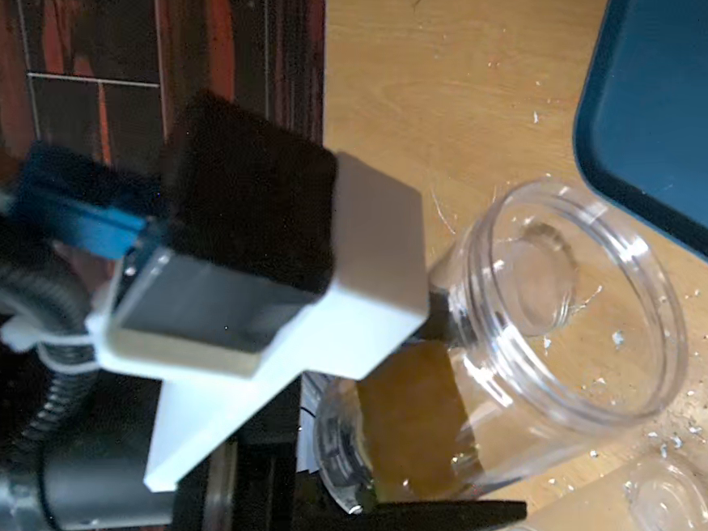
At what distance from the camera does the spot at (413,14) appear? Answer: The camera is 18.9 inches from the spot at (413,14).
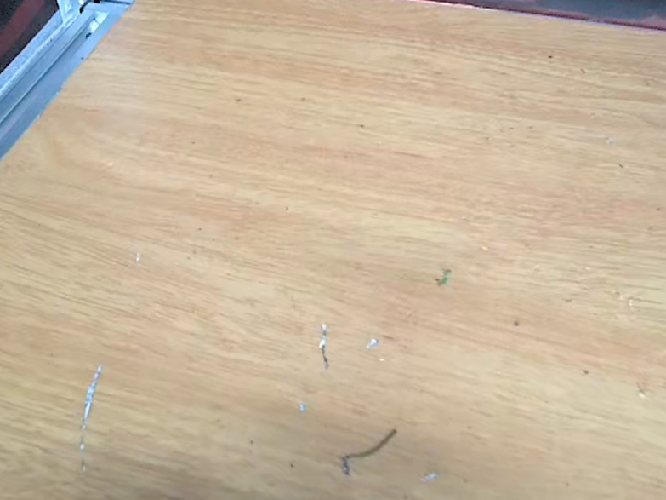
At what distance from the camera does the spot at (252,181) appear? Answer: The camera is 10.6 inches from the spot at (252,181).
